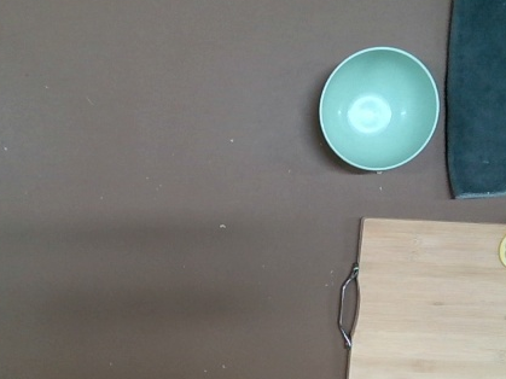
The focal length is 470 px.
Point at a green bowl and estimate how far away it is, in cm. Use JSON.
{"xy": [379, 101], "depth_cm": 55.9}
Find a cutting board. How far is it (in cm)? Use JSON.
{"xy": [447, 321], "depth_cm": 61.0}
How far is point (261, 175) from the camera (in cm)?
58.7
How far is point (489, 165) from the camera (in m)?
0.576
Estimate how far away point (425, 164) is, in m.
0.582
